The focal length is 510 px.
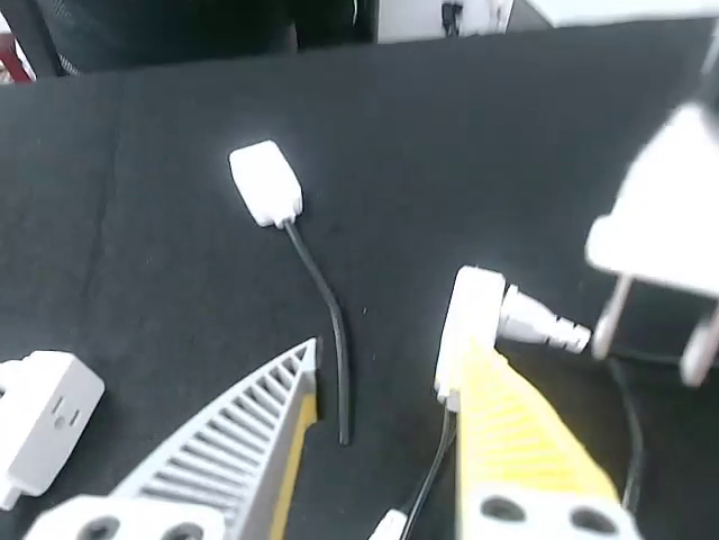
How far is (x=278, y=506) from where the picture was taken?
0.308 feet

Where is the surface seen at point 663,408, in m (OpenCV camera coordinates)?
(0.141, 0.065, 0.228)

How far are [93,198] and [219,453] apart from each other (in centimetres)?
26.7

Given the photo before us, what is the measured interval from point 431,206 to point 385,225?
3.3 cm

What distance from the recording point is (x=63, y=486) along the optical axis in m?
0.205

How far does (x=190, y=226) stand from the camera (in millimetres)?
296

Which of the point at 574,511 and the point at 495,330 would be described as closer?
the point at 574,511

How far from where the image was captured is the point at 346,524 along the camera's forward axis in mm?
197

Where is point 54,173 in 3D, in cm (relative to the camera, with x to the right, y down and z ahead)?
(-18.5, -5.6, 32.4)

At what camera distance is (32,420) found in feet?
0.634

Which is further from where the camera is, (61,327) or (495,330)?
(61,327)

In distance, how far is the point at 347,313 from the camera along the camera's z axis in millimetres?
259

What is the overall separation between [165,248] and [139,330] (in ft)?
0.176

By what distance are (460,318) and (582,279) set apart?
0.095 metres

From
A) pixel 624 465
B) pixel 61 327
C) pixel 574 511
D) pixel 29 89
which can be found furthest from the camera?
pixel 29 89

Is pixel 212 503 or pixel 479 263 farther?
pixel 479 263

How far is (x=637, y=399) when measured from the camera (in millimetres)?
230

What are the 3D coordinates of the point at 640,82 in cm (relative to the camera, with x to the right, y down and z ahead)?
(22.5, -13.8, 39.3)

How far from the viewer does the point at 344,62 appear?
1.349 feet

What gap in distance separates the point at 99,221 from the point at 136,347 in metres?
0.094

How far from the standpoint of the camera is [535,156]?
1.107ft

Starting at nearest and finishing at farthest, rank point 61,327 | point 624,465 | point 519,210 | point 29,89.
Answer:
point 624,465
point 61,327
point 519,210
point 29,89

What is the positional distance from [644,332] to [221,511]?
0.790 ft
